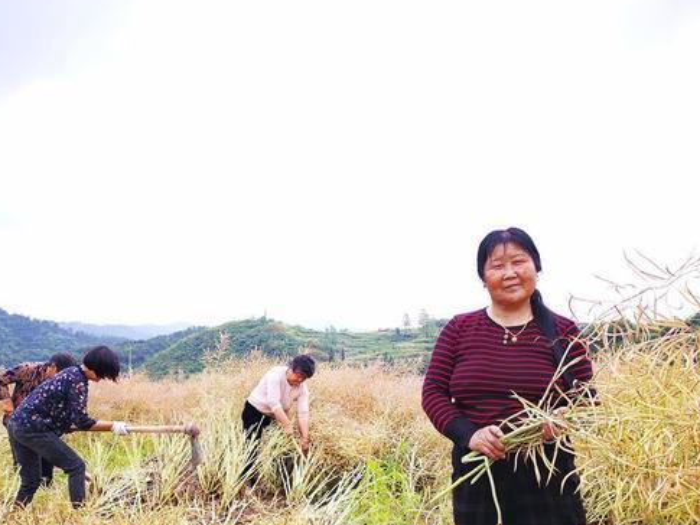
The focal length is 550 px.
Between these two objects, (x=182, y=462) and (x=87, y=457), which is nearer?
(x=182, y=462)

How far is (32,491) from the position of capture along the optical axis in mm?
3727

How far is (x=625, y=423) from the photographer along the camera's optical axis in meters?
1.50

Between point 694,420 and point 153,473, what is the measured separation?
12.9 ft

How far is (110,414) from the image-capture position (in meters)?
7.73

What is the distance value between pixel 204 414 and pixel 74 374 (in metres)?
2.00

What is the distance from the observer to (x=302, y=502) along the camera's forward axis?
3.81 m

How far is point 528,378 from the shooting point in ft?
5.35

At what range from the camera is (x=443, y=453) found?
452 cm

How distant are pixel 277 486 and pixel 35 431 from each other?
1.84m

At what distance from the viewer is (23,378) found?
4721mm

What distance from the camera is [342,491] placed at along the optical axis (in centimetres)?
414

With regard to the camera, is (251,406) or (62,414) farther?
(251,406)

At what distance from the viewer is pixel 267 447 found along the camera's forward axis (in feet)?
14.6

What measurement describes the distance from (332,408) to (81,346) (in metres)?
39.4

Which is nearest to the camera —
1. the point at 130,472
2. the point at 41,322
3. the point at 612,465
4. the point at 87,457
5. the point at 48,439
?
the point at 612,465

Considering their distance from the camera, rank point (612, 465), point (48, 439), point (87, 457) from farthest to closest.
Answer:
point (87, 457) → point (48, 439) → point (612, 465)

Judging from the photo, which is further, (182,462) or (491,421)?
(182,462)

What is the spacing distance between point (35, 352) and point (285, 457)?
43.0 meters

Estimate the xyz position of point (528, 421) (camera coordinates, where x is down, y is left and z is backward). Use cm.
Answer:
(43, -48, -149)

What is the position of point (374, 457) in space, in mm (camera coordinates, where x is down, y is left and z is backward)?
(1649, -207, -4637)

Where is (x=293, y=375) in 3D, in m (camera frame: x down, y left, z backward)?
(0.88, 0.44, -4.29)

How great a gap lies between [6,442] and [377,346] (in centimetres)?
1416
